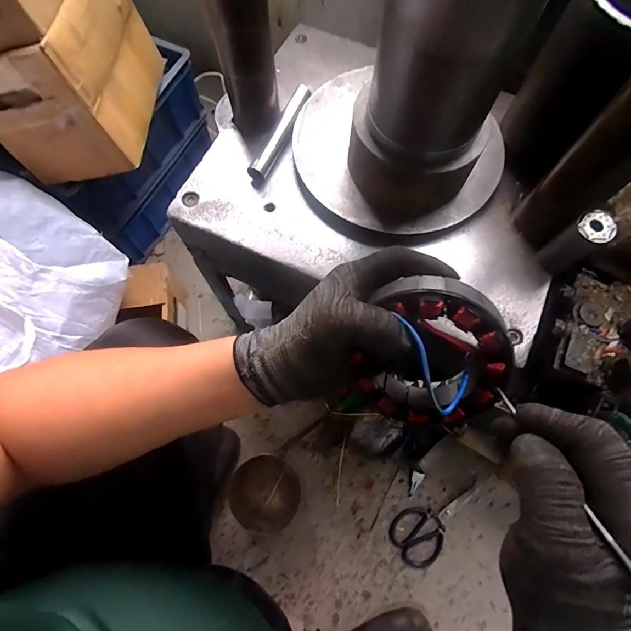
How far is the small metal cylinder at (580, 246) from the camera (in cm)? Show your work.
Endpoints: (539, 264), (613, 218)
Real size ~ 9.6 cm
Size in the image = sqrt((613 - 539)**2 + (264 - 218)**2) = 87 px
Focal length ~ 370 px
Depth = focal length * real size / size in the image = 370 * 9.6 / 87 = 40.8 cm
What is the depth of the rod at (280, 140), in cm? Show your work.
Endpoints: (309, 88), (252, 181)
Real size ~ 14.3 cm
Size in the image = sqrt((309 - 252)**2 + (181 - 88)**2) = 109 px
Depth = focal length * real size / size in the image = 370 * 14.3 / 109 = 48.5 cm
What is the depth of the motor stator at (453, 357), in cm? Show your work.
Endpoints: (356, 380), (509, 380)
Real size ~ 11.4 cm
Size in the image = 509 - 356 = 153 px
Depth = focal length * real size / size in the image = 370 * 11.4 / 153 = 27.6 cm
